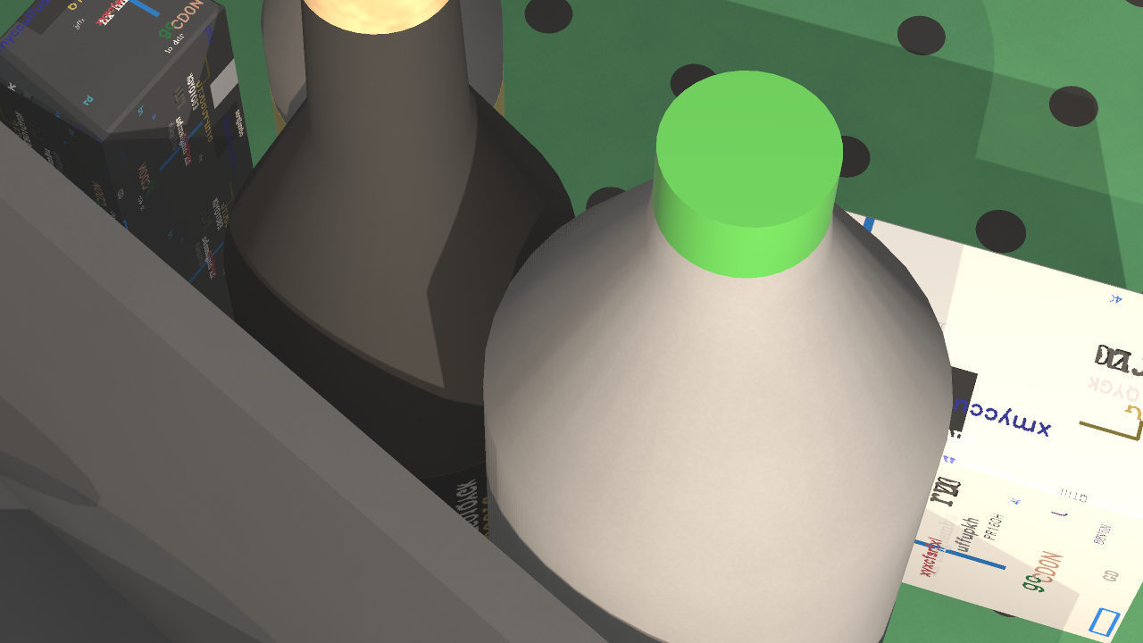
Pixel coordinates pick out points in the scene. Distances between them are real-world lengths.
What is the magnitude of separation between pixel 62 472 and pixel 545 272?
223 mm

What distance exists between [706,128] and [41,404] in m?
0.254

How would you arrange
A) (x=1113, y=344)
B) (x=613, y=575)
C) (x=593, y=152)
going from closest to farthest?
(x=613, y=575) < (x=1113, y=344) < (x=593, y=152)

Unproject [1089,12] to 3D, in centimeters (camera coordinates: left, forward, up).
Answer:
(-16.4, 80.4, 9.8)

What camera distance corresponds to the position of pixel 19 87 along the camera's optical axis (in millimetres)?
548

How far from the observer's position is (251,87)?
786 mm

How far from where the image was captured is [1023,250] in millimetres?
761

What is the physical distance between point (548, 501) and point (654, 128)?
1.103 ft

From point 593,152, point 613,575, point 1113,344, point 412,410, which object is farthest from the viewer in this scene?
point 593,152

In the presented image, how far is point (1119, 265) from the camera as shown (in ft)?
2.490

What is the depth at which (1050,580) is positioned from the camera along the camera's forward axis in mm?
677

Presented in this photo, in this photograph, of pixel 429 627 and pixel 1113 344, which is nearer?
pixel 429 627

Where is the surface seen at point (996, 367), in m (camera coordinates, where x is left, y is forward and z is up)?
(-0.109, 0.652, -0.012)

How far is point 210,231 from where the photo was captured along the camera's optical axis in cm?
61.5

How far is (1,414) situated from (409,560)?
213mm

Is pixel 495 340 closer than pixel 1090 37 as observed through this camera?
Yes

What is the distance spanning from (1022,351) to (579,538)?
230 mm

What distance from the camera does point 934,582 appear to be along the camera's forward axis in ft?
2.299

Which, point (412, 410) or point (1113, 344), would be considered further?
point (1113, 344)

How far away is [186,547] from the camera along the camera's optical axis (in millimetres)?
602

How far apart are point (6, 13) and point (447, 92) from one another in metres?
0.361

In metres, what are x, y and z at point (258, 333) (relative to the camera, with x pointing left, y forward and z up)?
(0.065, 0.529, -0.003)

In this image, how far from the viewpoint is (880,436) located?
1.475 ft
